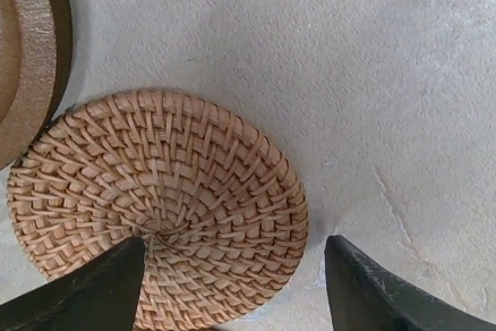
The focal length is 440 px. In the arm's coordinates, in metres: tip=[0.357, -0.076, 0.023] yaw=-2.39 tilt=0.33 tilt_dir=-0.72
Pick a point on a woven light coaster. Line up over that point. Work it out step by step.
Woven light coaster: pixel (160, 167)
Spot straight below the gripper: (234, 240)
Error right in the image: about -0.022 m
Error up in the image: about 0.028 m
Image right, in the arm's axes = (cos(yaw), sin(yaw)) = (cos(-2.39), sin(-2.39)) = (-0.731, -0.683)
Image up, in the arm's axes = (-sin(yaw), cos(yaw)) = (0.683, -0.731)
Move = error right * image right + error up * image up = -0.022 * (-0.731, -0.683) + 0.028 * (0.683, -0.731) = (0.035, -0.005) m
New position = tip + move = (0.357, -0.076) + (0.035, -0.005) = (0.392, -0.081) m
Distance to move = sqrt(0.035^2 + (-0.005)^2) = 0.035 m
Lined up before moving (within 0.02 m)? 0.035 >= 0.02, so no
